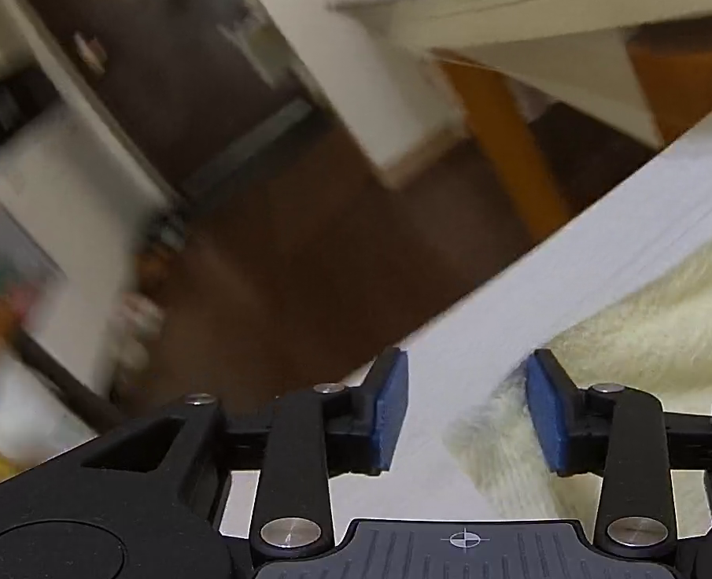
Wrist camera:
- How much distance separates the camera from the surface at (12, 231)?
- Around 1.9 m
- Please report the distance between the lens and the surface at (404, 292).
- Around 1.5 m
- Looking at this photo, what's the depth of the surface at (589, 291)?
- Around 0.2 m
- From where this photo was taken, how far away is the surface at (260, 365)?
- Around 1.7 m
